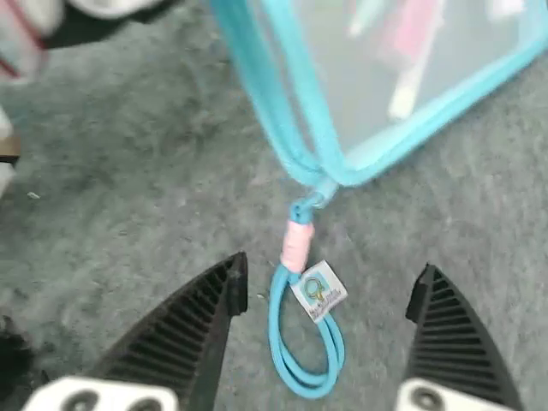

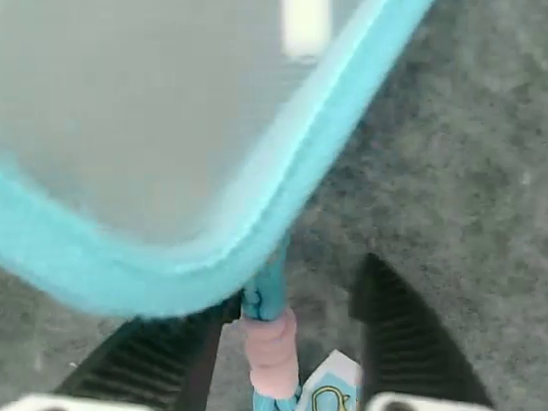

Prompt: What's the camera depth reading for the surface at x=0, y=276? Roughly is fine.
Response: 15 cm

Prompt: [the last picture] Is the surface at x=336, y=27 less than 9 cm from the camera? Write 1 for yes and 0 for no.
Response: 0

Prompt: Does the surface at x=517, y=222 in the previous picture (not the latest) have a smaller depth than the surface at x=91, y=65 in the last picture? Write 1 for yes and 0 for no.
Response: 0

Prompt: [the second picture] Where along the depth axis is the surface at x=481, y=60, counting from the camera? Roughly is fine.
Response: 15 cm

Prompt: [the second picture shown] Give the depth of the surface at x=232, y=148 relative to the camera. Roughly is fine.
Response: 15 cm

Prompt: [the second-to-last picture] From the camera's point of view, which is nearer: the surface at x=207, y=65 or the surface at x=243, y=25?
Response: The surface at x=243, y=25

